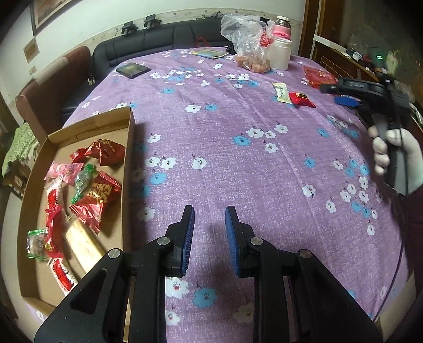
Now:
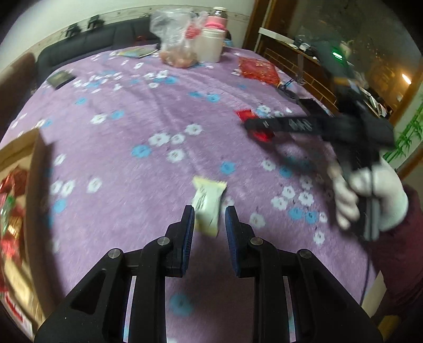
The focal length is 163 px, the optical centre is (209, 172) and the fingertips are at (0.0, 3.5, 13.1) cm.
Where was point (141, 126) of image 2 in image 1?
[237, 120]
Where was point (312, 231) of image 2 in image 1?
[366, 224]
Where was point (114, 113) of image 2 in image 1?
[208, 106]
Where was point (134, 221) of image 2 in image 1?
[239, 196]
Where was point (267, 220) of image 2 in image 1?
[337, 208]
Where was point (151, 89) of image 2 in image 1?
[237, 89]
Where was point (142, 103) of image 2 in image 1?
[233, 100]
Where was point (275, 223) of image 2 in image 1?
[342, 211]
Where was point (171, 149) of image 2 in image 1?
[266, 142]
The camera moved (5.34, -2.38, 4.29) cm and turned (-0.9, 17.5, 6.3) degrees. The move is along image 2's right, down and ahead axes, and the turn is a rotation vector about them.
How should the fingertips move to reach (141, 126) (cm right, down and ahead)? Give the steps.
In image 1: (237, 120)
Lens distortion: too large to triangulate
Depth by eye ≈ 20.9 cm
Right of the camera ≈ -9.5 cm
Down from the camera ≈ -6.5 cm
From the fingertips = (right, down, depth) − fingertips = (-9.5, -6.5, 20.9) − (0.0, 3.5, 13.1) = (-9.5, -10.0, 7.8) cm
Would the fingertips close on that exact spot? no
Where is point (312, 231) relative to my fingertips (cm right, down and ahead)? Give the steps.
In image 1: (366, 224)
Lens distortion: large, but it mostly cancels out here
Without the rotation = (366, 224) rotated by (0.9, -17.5, -6.3) degrees = (293, 200)
Disparity in y = 200 − 231 = -31 px
Pixels from centre = 200 − 172 = 28 px
Depth = (focal length × move down − pixels from centre × move ahead) / disparity = (163 × (-2.38) − 28 × 4.29) / (-31) = (-387.94 − 120.12) / (-31) = -508.06 / (-31) = 16.4 cm
Right of the camera ≈ 12.8 cm
Down from the camera ≈ 7.4 cm
From the fingertips = (right, down, depth) − fingertips = (12.8, 7.4, 16.4) − (0.0, 3.5, 13.1) = (12.8, 3.9, 3.3) cm
Would the fingertips close on that exact spot? no
